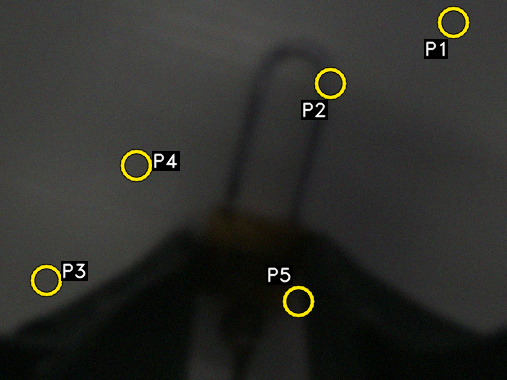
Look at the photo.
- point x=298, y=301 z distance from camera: 16 centimetres
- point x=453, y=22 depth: 14 centimetres
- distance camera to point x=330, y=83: 14 centimetres
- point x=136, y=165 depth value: 15 centimetres
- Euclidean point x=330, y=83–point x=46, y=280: 11 centimetres
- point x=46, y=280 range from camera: 16 centimetres
